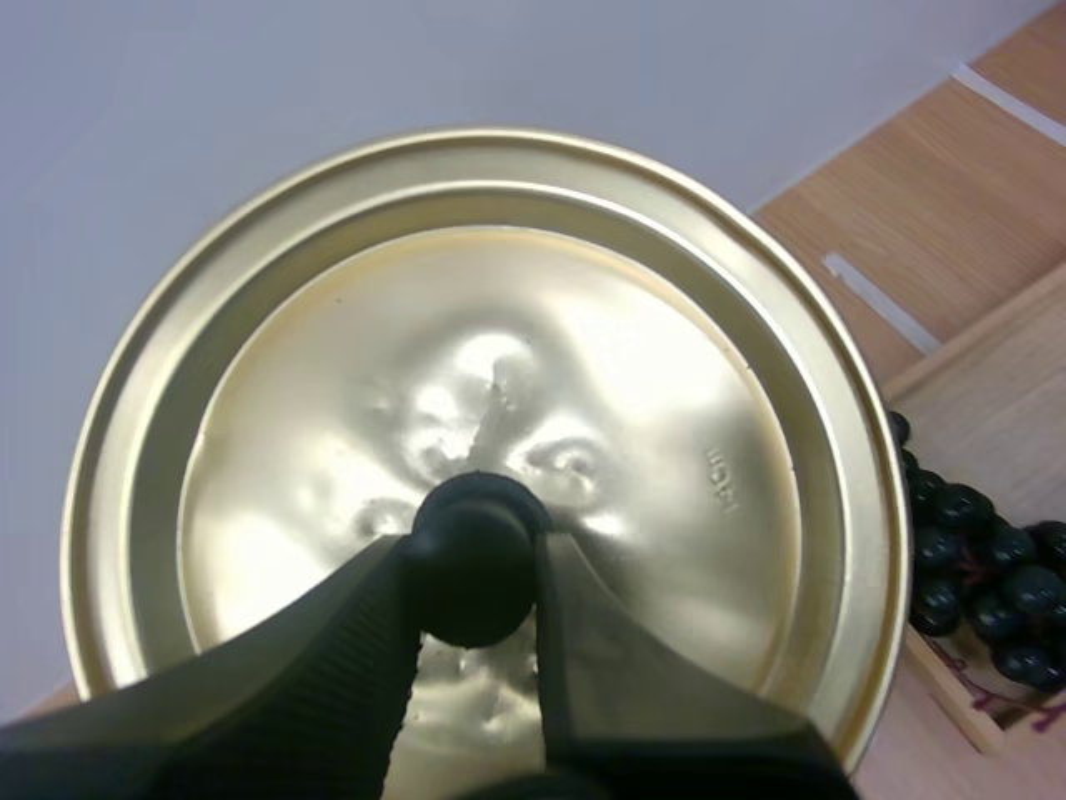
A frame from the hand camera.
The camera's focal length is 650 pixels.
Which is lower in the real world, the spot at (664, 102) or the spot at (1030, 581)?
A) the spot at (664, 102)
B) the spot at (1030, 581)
B

